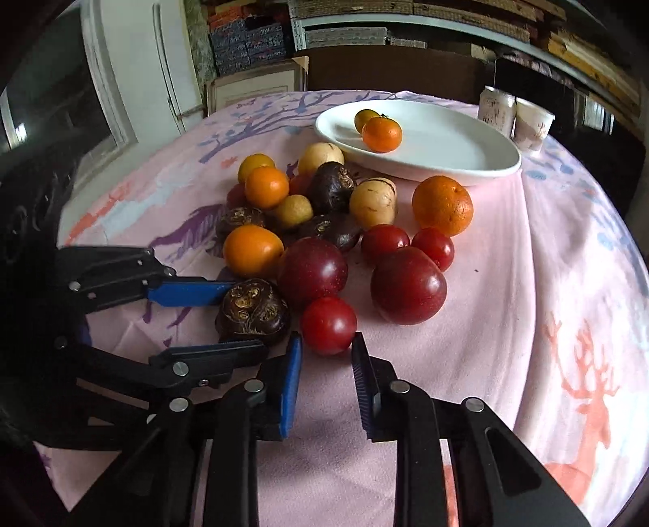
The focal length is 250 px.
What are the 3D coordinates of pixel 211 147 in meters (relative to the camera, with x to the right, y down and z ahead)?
(-0.191, -0.214, 0.344)

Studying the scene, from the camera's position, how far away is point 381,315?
141 millimetres

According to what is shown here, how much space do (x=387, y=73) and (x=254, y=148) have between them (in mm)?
961

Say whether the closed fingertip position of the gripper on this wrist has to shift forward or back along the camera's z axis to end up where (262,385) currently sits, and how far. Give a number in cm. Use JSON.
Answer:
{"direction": "back", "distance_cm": 5.0}

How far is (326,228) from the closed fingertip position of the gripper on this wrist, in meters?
0.072

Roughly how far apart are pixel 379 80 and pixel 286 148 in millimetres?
958

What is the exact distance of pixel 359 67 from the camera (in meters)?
0.834

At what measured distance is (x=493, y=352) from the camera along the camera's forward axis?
0.114 m

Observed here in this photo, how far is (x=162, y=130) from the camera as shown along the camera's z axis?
3.239ft

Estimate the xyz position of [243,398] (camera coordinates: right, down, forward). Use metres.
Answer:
(-0.027, 0.040, 0.071)

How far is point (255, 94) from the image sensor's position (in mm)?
1018

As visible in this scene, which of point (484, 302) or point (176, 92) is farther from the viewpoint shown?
point (176, 92)

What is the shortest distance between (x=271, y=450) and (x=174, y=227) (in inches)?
8.82

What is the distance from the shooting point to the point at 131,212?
25.6 centimetres

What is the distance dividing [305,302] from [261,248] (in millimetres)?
44

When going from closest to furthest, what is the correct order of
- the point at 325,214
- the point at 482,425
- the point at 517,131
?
the point at 482,425
the point at 325,214
the point at 517,131

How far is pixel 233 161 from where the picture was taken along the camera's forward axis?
29.2 cm

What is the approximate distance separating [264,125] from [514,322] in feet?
1.463

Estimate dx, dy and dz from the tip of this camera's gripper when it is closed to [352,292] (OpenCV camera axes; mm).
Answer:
(15, -27, 24)

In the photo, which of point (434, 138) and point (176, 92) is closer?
point (434, 138)

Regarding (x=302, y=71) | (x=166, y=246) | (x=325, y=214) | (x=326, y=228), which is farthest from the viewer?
(x=302, y=71)

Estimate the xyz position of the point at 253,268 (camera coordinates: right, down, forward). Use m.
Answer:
(-0.044, -0.005, 0.147)

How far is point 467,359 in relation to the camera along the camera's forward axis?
0.114m

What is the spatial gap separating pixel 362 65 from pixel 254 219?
3.744 feet

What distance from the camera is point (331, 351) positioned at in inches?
4.50

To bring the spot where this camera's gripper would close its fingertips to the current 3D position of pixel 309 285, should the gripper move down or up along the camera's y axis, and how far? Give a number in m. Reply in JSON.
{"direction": "up", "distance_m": 0.032}

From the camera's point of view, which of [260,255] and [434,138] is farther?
[434,138]
